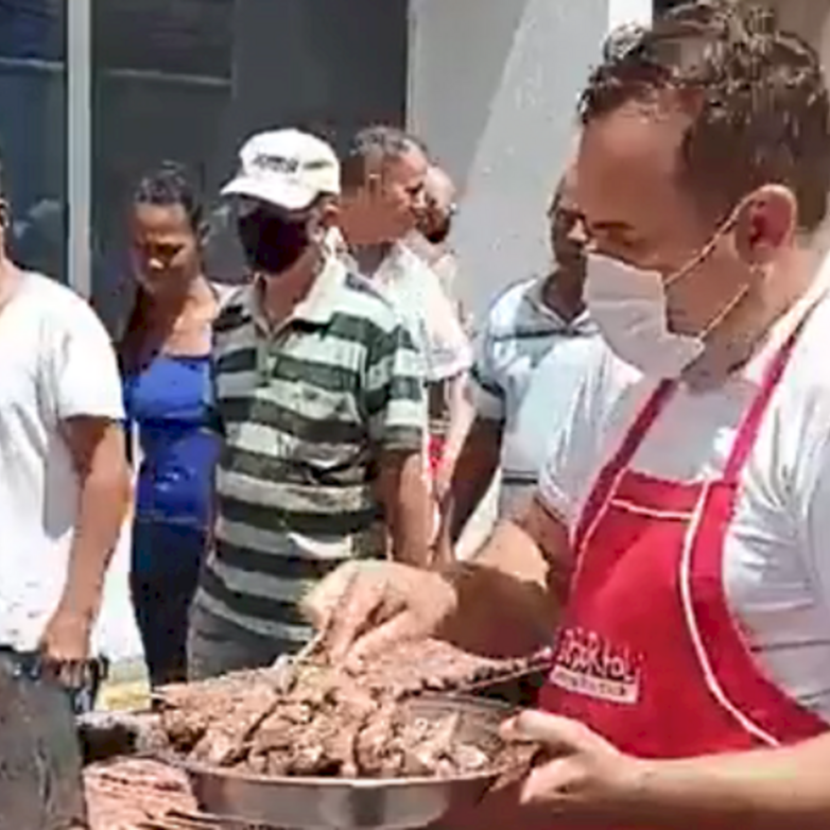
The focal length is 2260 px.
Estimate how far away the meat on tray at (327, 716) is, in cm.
203.1
